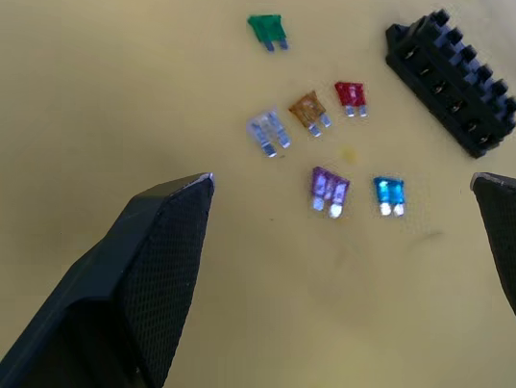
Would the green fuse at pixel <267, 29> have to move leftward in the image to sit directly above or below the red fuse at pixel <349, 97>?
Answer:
No.
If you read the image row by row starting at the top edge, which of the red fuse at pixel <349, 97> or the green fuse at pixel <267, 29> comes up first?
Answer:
The green fuse.
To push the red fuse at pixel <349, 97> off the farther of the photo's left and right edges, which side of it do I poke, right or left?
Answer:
Right.
